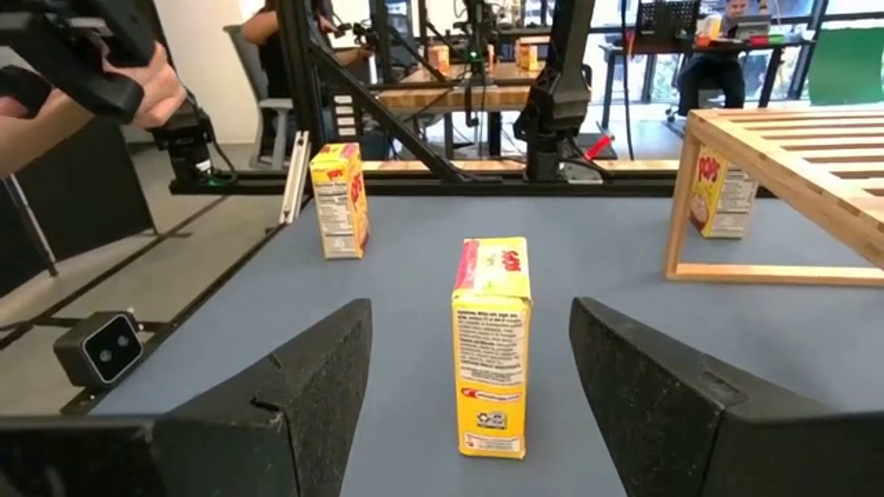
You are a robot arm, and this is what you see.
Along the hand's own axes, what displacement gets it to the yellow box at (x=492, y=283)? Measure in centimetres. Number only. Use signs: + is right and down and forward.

[1.8, 5.1, 12.5]

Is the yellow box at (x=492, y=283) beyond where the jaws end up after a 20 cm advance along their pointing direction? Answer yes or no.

No.

